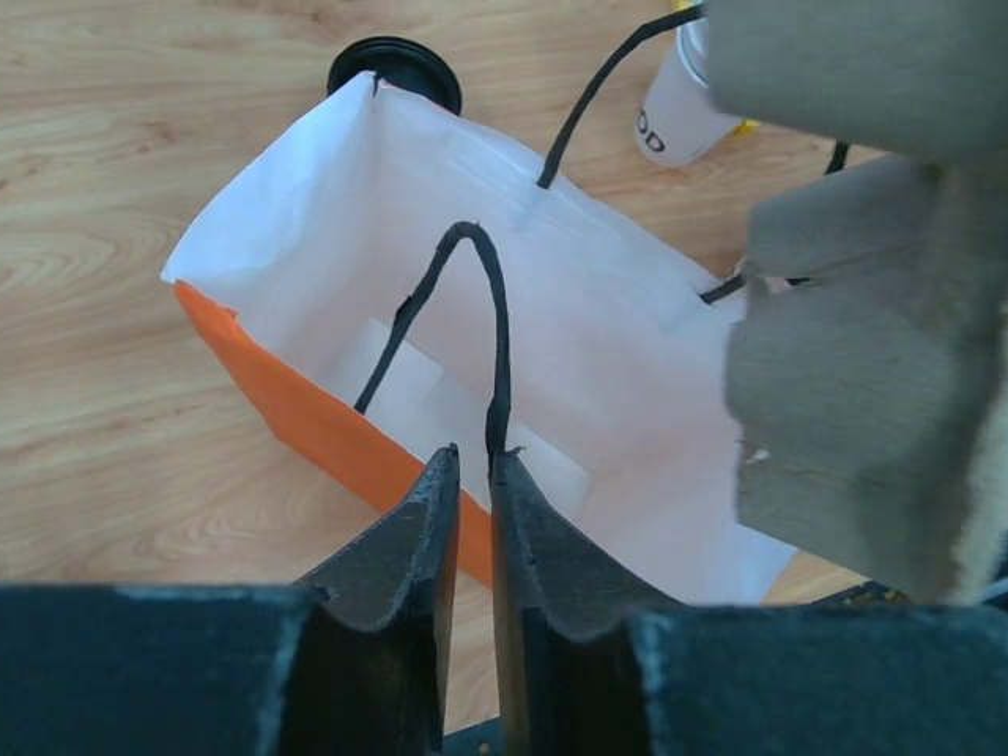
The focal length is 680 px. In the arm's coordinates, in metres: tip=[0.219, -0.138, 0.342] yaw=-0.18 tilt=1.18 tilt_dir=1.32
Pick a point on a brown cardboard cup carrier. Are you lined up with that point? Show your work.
Brown cardboard cup carrier: at (873, 394)
Where the gripper would land if lowered straight down: (385, 545)
Offset right in the image ≈ 0.057 m
Offset up in the image ≈ 0.005 m
Image right, in the arm's axes = (cos(yaw), sin(yaw)) = (cos(-0.18), sin(-0.18)) = (0.984, -0.179)
Image up, in the arm's axes = (-sin(yaw), cos(yaw)) = (0.179, 0.984)
Move = offset right × image right + offset up × image up = 0.057 × (0.984, -0.179) + 0.005 × (0.179, 0.984) = (0.057, -0.005) m
Goal = tip + move = (0.219, -0.138) + (0.057, -0.005) = (0.276, -0.143) m
Length of the move = √(0.057² + (-0.005)²) = 0.057 m
Lined up (within 0.02 m)? 0.057 ≥ 0.02, so no
